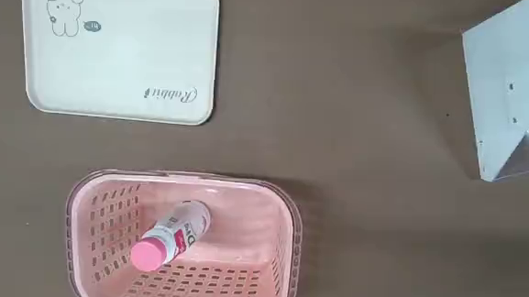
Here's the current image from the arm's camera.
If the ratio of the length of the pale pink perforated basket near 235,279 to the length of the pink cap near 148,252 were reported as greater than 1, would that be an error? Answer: no
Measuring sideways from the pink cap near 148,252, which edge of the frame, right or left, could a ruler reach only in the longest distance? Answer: right
